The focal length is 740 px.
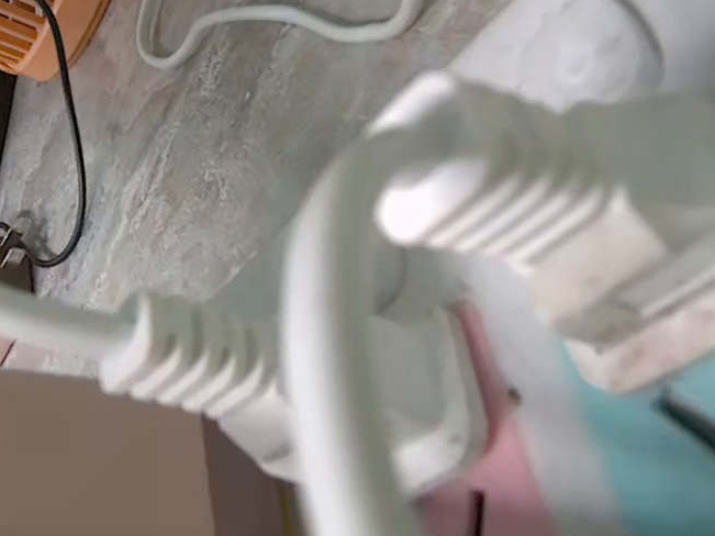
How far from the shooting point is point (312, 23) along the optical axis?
194 millimetres

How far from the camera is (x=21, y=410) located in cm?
10.9

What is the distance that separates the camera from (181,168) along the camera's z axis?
241mm

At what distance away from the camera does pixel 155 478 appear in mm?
119

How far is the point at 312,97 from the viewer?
0.627 feet

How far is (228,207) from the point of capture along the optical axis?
213 mm

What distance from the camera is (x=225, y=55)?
23.4 cm

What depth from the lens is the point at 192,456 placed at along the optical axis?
4.89 inches

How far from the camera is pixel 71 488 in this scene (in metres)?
0.11
